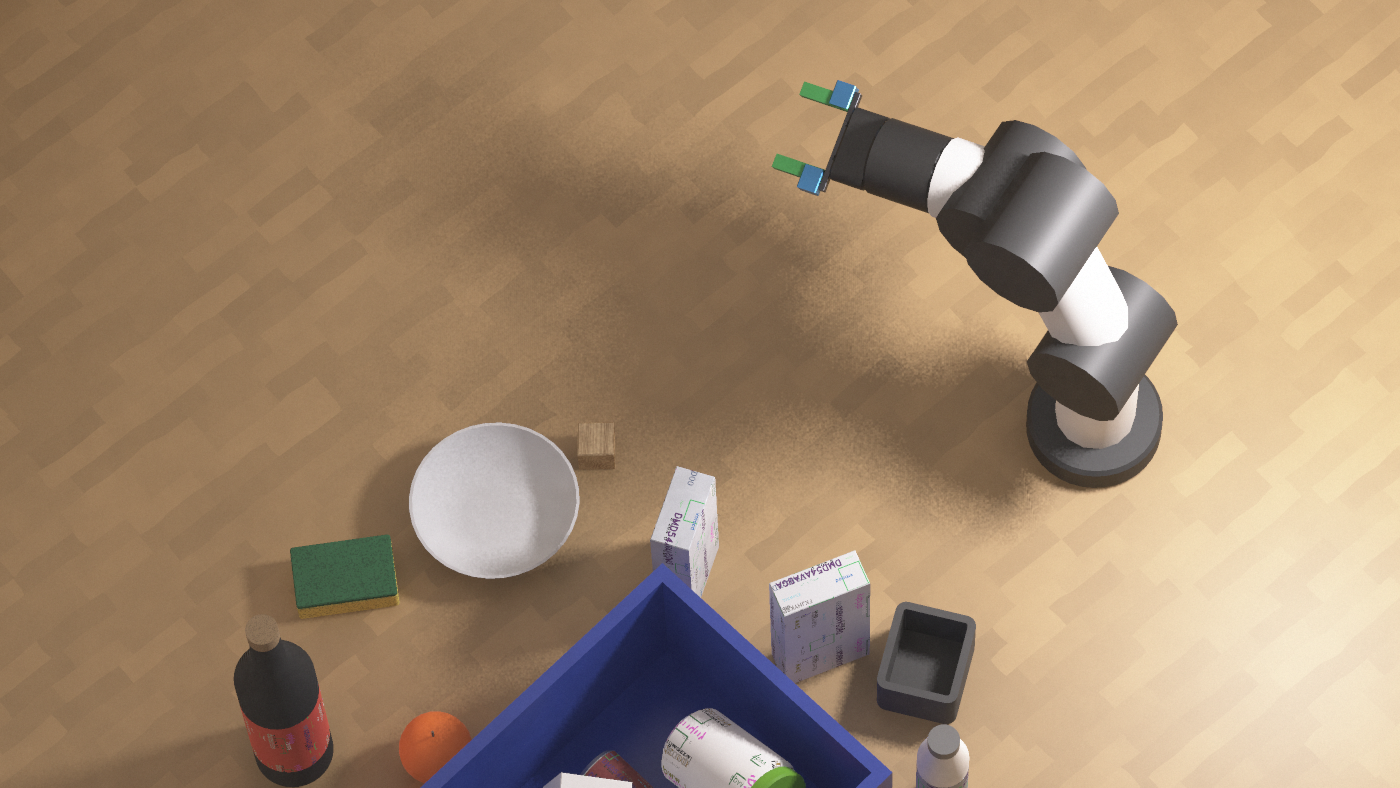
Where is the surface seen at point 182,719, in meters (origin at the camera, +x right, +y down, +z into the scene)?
(-0.498, 0.313, 4.926)

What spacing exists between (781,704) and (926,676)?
20.7 cm

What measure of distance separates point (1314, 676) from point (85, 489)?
1214mm

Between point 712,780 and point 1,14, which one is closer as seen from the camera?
point 712,780

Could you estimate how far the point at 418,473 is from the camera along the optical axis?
498.6 centimetres

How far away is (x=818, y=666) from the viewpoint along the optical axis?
16.109 feet

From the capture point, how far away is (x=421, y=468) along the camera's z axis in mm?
4989

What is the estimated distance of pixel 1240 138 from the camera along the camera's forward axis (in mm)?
5165

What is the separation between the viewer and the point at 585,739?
4.903m

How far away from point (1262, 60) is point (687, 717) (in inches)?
37.87

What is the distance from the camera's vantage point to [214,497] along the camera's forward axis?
5.025 metres

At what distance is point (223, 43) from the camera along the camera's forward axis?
524.3 centimetres

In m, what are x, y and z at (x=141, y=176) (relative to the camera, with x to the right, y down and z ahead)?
(-0.566, -0.220, 5.179)

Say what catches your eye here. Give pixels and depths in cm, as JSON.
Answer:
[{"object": "bottle", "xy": [282, 707], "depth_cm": 471.9}]

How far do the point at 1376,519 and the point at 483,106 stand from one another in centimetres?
99.7

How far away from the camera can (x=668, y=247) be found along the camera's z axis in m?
5.129

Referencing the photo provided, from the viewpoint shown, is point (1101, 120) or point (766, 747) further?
point (1101, 120)

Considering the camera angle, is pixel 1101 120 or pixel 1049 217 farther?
pixel 1101 120
